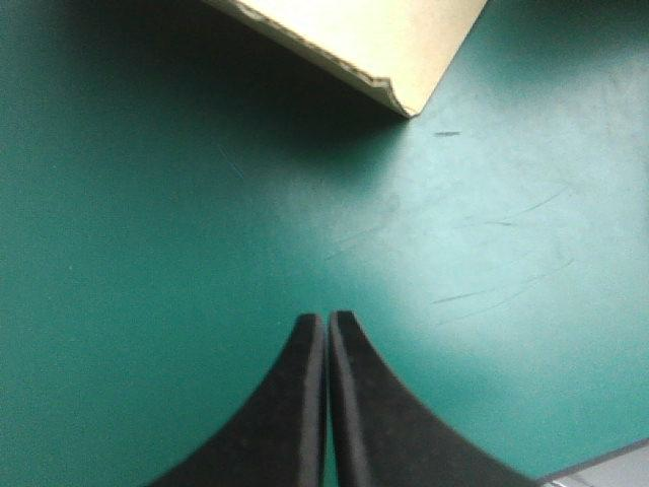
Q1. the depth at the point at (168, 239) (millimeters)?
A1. approximately 197 mm

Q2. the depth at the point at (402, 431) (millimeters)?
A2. approximately 70 mm

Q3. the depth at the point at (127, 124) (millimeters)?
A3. approximately 203 mm

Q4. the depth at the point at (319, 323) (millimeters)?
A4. approximately 110 mm

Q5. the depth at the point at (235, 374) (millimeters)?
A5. approximately 189 mm

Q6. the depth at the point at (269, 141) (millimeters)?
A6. approximately 196 mm

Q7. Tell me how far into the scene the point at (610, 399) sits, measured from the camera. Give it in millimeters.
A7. approximately 174 mm

